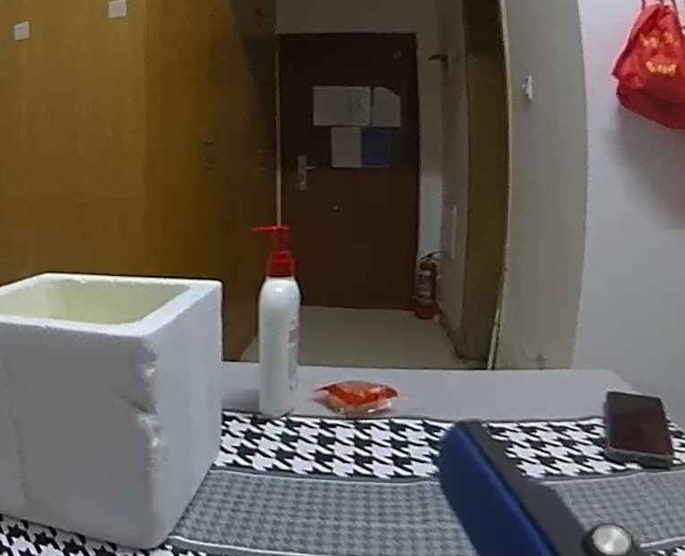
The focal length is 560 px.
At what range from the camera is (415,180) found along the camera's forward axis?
13.199 feet

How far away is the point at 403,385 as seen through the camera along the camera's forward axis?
2.236 feet

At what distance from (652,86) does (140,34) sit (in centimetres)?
147.2

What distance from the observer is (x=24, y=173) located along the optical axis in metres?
1.557

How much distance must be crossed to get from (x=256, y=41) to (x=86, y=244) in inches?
82.06

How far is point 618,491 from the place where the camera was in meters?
0.423

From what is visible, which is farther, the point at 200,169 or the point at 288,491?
the point at 200,169

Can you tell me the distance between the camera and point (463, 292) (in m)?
3.063

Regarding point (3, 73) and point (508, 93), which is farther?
point (508, 93)

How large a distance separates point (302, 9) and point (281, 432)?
12.918 feet

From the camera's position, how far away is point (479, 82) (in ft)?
9.141

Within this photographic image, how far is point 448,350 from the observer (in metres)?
3.277

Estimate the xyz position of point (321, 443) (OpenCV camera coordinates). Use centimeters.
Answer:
(-1.6, 16.0, 52.0)

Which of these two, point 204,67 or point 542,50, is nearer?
point 542,50

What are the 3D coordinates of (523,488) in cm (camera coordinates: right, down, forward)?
(3.4, 3.7, 9.1)

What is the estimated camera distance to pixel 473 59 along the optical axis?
2.773 metres

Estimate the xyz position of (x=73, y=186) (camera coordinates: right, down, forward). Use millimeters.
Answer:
(-830, -287, 1560)

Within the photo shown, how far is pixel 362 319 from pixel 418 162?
1.208 metres

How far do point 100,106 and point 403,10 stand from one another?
296.9 centimetres

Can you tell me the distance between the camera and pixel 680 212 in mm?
1393

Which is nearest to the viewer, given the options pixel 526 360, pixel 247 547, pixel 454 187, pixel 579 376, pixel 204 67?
pixel 247 547

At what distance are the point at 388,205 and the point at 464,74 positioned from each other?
4.431 feet

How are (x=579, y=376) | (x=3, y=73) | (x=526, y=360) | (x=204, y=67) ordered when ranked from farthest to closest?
(x=204, y=67) > (x=526, y=360) > (x=3, y=73) > (x=579, y=376)
